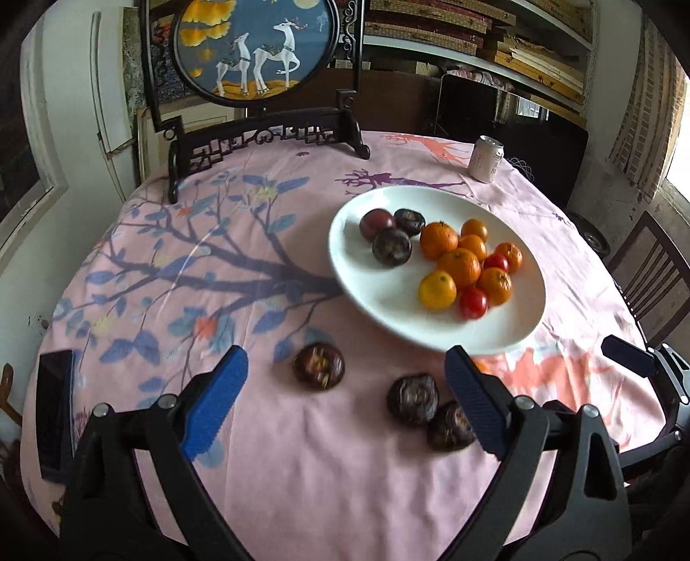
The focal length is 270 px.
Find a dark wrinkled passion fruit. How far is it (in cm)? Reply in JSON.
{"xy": [449, 433], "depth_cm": 15.5}
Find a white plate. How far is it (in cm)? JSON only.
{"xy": [384, 293], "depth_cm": 25.5}
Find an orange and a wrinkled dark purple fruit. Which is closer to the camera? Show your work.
Orange: at (437, 293), depth: about 22.4 cm
Wrinkled dark purple fruit: at (413, 396), depth: about 17.7 cm
Comparison: 17.7 < 22.4
Answer: wrinkled dark purple fruit
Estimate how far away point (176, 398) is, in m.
0.07
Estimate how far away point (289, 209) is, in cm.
34.9
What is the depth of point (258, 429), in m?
0.17
